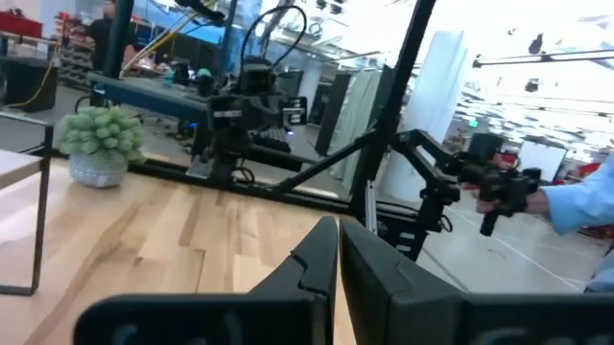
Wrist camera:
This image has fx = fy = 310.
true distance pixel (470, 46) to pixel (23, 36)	517 cm
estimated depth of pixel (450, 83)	360 cm
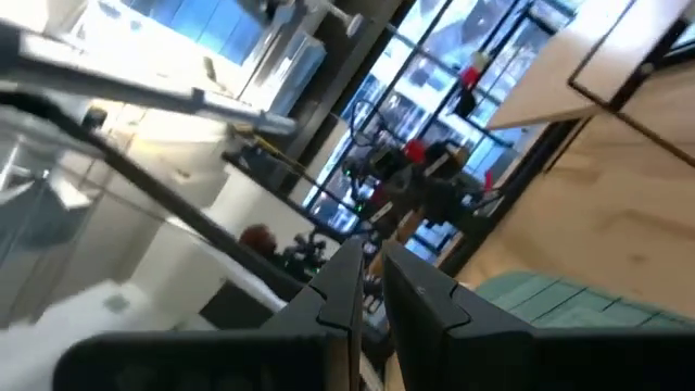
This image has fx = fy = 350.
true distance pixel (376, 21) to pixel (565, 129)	348 cm
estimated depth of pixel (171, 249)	373 cm
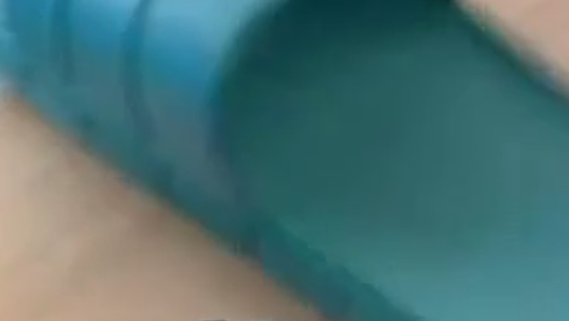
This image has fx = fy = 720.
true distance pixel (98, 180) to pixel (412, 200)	8 cm
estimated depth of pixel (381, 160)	17 cm
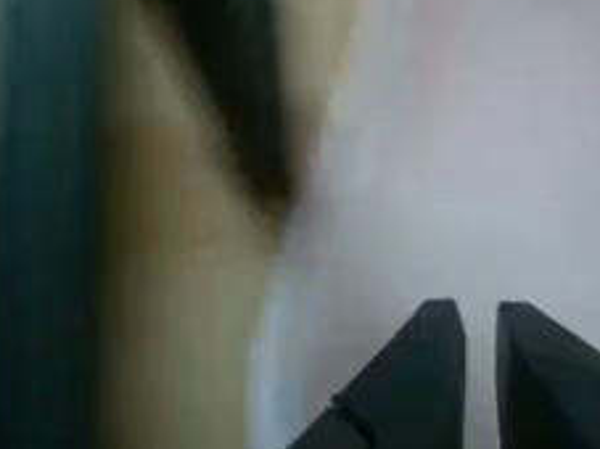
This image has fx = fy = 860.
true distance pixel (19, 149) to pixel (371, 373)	9 cm
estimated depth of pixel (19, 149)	16 cm
